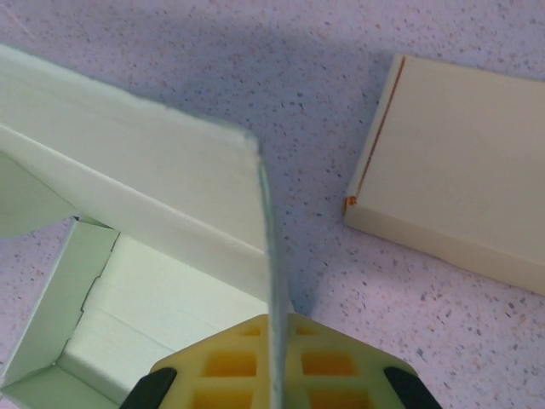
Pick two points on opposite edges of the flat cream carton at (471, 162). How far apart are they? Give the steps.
Actual size ~ 10.9 cm
Endpoints: (440, 258), (500, 75)
Size in the image = sqrt((500 - 440)**2 + (258 - 75)**2) = 193 px
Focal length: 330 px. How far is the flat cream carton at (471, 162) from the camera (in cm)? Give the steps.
Depth = focal length * actual size / size in the image = 330 * 10.9 / 193 = 18.6 cm
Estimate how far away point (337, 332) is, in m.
0.079
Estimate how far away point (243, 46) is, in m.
0.277
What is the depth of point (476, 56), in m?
0.239
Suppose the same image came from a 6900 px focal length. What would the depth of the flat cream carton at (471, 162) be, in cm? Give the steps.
Depth = focal length * actual size / size in the image = 6900 * 10.9 / 193 = 389.7 cm
